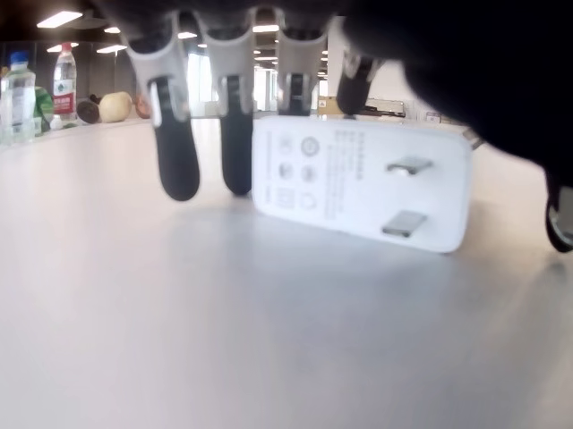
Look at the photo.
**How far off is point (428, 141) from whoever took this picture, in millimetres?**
83 millimetres

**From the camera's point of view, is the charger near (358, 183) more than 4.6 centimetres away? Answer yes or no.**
yes

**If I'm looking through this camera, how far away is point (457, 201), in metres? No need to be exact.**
0.08 metres

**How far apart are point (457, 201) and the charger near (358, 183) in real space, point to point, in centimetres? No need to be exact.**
3 centimetres

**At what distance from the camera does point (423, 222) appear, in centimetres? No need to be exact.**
9 centimetres

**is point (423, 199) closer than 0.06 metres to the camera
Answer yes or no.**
no

